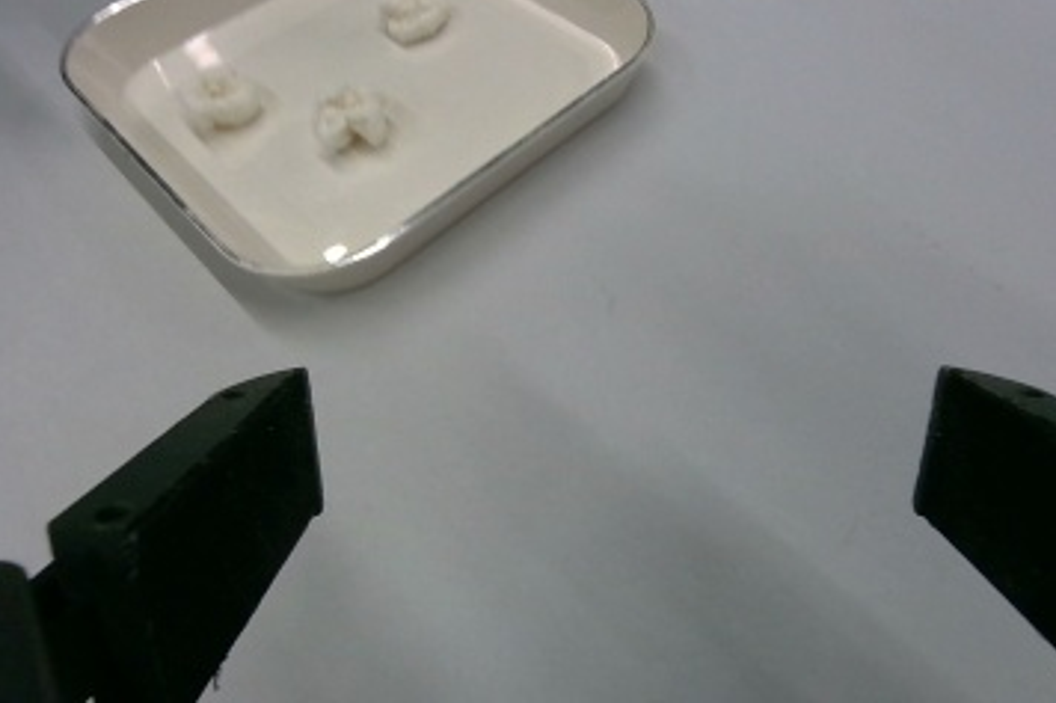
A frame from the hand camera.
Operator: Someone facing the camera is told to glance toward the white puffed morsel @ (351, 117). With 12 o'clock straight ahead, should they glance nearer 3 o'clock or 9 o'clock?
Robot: 3 o'clock
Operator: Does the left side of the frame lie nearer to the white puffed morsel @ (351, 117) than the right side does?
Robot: Yes
